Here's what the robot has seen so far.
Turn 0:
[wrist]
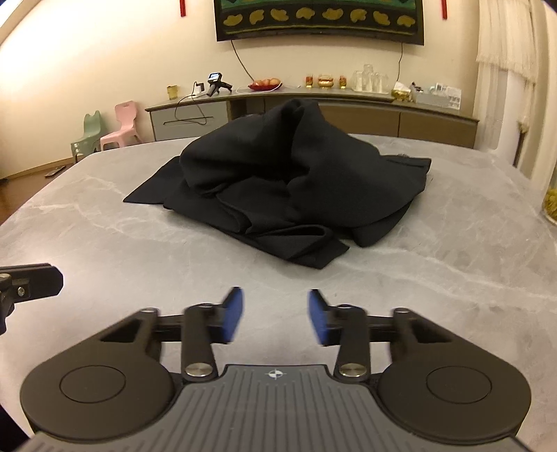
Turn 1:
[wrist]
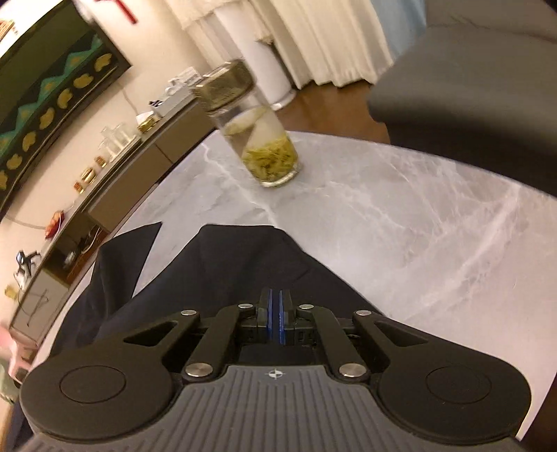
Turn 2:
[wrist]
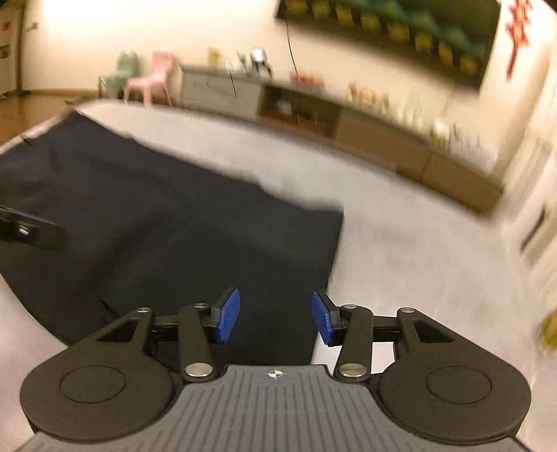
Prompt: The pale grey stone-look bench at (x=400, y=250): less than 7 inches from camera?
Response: no

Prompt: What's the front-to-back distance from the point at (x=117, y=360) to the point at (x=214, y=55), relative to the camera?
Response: 60.8 inches

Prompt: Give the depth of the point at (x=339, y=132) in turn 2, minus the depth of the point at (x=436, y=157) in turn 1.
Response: 44.1 inches

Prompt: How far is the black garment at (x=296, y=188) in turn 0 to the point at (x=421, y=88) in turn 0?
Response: 72.8 inches

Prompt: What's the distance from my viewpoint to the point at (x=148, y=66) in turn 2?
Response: 71.9 inches

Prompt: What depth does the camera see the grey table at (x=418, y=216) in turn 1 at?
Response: 8.1 inches

